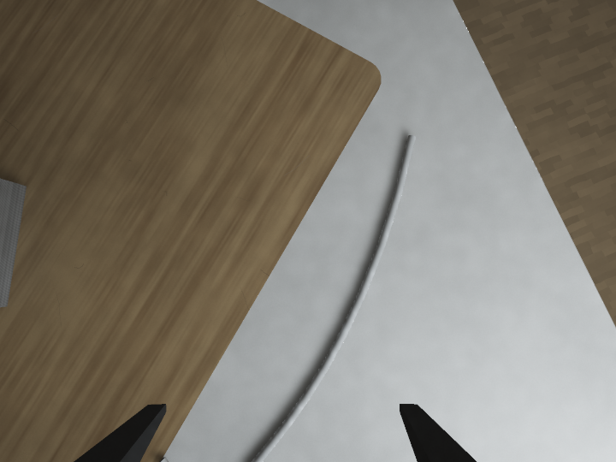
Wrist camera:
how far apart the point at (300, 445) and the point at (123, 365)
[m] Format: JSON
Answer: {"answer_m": 0.146}
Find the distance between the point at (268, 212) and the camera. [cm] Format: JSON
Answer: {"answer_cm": 28.1}
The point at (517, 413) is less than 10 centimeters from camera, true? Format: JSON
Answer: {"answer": false}
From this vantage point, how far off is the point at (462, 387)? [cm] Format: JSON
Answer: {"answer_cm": 26.7}
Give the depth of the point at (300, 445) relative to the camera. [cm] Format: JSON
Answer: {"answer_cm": 26.3}
